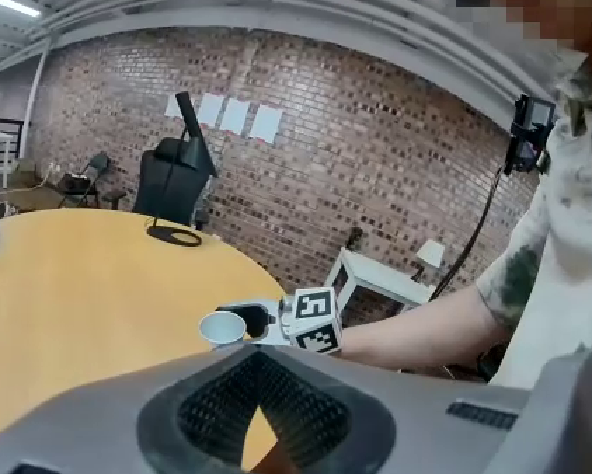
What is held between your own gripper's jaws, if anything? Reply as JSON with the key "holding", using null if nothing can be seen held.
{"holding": null}
Compute the depth of the spot at (170, 223) in camera coordinates. Report lengths in mm.
832
Find the distance between the spot at (77, 206) and the camera. Report lengths in mm.
1585
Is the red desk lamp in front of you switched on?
The desk lamp standing there is black, not red, and no light can be seen coming from it.
Which has the larger distance to the camera, the cup located at (222, 328) or the spot at (191, 150)?
spot at (191, 150)
What's the range from the camera to the spot at (404, 269)? Report lengths in mm.
1763
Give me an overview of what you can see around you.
You are looking over a rounded yellow tabletop with a black desk lamp on it, in a room with a brick wall that has sheets of white paper stuck to it. A person on the right reaches in with a device carrying black-and-white square markers, next to a small pale cup. Behind the table are a black office chair, a white side table and a small lamp with a white shade.
